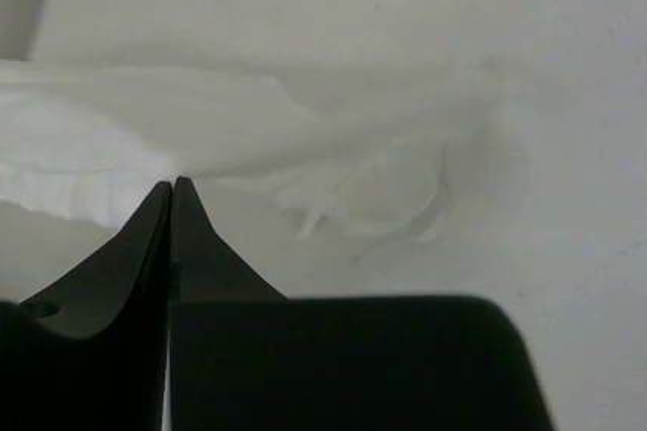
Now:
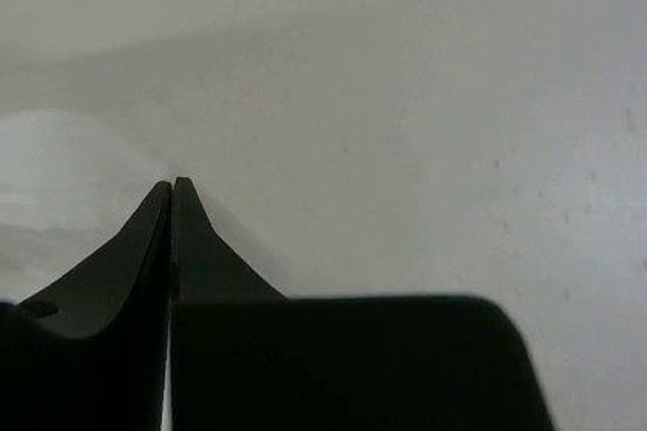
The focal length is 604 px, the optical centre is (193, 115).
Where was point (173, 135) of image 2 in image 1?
out of view
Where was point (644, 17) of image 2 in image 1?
out of view
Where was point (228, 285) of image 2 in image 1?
on the gripper
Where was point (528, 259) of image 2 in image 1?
out of view
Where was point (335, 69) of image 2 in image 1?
out of view
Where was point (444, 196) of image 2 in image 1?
out of view
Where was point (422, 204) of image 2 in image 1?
out of view
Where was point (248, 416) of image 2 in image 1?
on the gripper
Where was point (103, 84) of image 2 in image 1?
out of view
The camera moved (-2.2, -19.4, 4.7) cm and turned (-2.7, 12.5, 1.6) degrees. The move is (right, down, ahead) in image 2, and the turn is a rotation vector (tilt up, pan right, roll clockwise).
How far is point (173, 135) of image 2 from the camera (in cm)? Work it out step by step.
Match in image 1: out of view, so can't triangulate
Estimated depth ≈ 53.0 cm
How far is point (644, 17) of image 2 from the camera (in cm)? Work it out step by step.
Match in image 1: out of view, so can't triangulate
Estimated depth ≈ 37.3 cm
